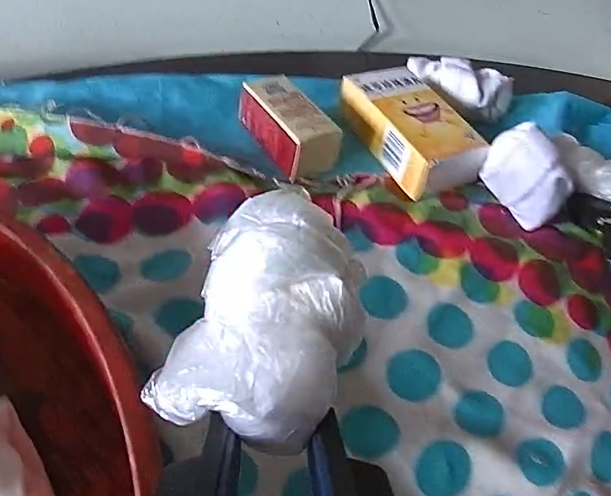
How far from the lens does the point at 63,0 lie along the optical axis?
297 millimetres

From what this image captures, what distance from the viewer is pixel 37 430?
0.167 metres

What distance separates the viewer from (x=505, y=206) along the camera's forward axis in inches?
11.14

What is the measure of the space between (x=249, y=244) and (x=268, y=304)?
0.020 meters

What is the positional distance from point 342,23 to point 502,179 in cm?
19.8

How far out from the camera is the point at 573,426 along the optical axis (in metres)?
0.196

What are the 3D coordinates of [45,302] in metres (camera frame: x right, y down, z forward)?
(-0.111, 0.022, 0.192)

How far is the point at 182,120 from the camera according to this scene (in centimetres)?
29.3

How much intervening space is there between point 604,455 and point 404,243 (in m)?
0.147

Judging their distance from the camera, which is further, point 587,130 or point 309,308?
point 587,130

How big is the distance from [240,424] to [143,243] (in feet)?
0.516

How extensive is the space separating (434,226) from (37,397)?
8.34 inches

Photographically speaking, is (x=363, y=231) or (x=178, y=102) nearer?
(x=363, y=231)

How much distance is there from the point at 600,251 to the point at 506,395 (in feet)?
0.424

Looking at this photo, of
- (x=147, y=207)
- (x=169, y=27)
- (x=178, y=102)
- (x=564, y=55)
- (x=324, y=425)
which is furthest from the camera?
(x=564, y=55)

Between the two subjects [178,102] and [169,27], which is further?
[169,27]

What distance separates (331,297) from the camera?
4.43 inches

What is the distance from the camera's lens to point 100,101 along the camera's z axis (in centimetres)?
28.2

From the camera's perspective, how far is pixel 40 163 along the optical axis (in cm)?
26.2

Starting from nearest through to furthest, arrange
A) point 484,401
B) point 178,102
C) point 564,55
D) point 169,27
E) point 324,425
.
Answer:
point 324,425 < point 484,401 < point 178,102 < point 169,27 < point 564,55

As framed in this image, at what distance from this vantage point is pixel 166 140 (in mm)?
260

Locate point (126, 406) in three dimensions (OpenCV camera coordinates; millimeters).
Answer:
(-56, 49, 143)

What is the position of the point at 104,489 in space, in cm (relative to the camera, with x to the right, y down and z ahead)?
(-7.4, 8.9, 15.7)
